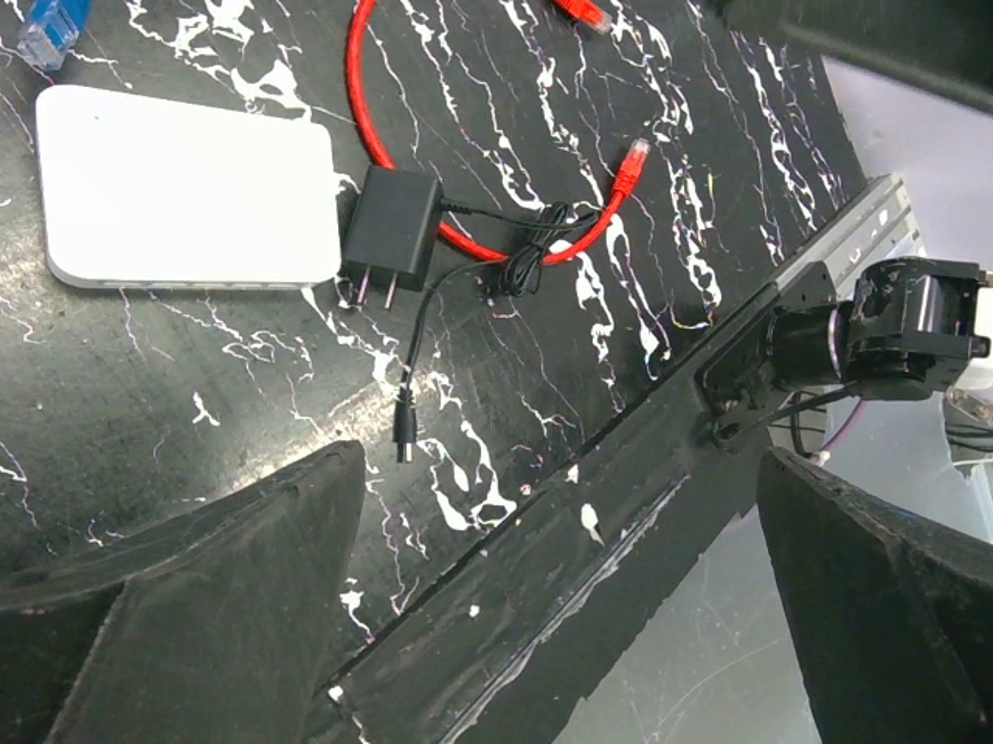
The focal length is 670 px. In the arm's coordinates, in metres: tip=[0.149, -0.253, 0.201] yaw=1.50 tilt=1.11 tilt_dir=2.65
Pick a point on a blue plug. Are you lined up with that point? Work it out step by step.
Blue plug: pixel (47, 42)
Going straight down, the gripper lands at: (284, 444)
Error right in the picture ≈ -0.093 m
Error up in the picture ≈ 0.134 m
Picture right, in the arm's axes = (cos(yaw), sin(yaw)) = (cos(1.50), sin(1.50)) = (0.071, 0.997)
Picture up, in the arm's axes = (-sin(yaw), cos(yaw)) = (-0.997, 0.071)
Move = error right · picture right + error up · picture up = -0.093 · (0.071, 0.997) + 0.134 · (-0.997, 0.071) = (-0.140, -0.083) m
Target = tip + move = (0.149, -0.253) + (-0.140, -0.083) = (0.009, -0.336) m
Length of the move = √((-0.140)² + (-0.083)²) = 0.163 m
Lined up (within 0.02 m)? 0.163 ≥ 0.02, so no
